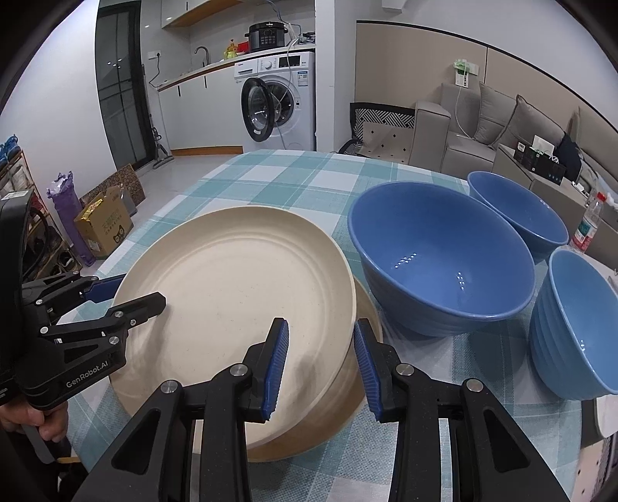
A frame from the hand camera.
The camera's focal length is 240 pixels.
### How far is point (473, 334) from me, looking through this camera? In millimeters, please. Digits only.
190

### Which one's nearer, point (357, 117) or point (465, 165)?
point (465, 165)

### Could you check which is nearer to the camera, point (291, 97) or point (411, 241)?
point (411, 241)

